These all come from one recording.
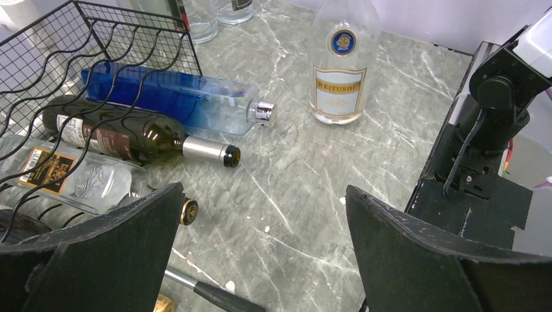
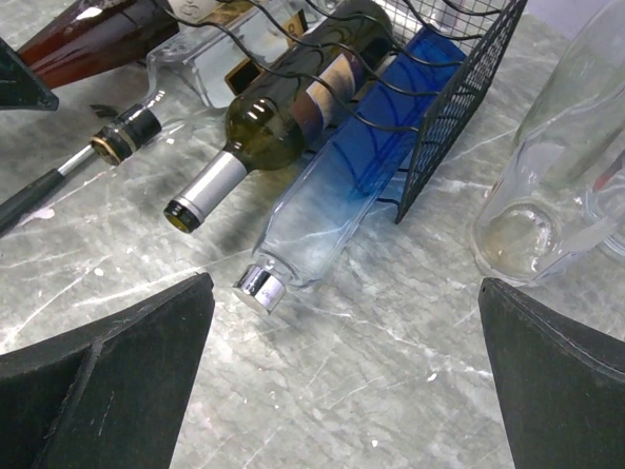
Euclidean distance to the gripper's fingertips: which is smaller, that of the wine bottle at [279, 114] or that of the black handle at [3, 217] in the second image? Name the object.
wine bottle
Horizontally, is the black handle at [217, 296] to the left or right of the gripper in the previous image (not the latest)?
left
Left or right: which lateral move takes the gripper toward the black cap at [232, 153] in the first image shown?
left
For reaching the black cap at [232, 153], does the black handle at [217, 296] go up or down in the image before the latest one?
up
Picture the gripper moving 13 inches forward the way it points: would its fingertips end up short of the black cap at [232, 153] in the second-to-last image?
no
